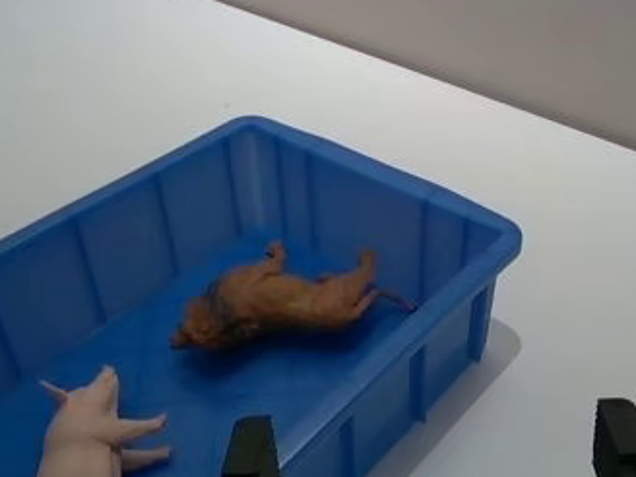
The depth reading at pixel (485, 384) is 36 centimetres.
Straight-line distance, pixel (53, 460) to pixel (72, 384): 7 centimetres.
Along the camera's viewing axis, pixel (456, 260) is 37 centimetres out.
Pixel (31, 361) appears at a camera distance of 37 centimetres.
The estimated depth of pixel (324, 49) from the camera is 67 centimetres.
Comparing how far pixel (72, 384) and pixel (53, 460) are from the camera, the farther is pixel (72, 384).
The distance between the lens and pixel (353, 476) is 30 centimetres.
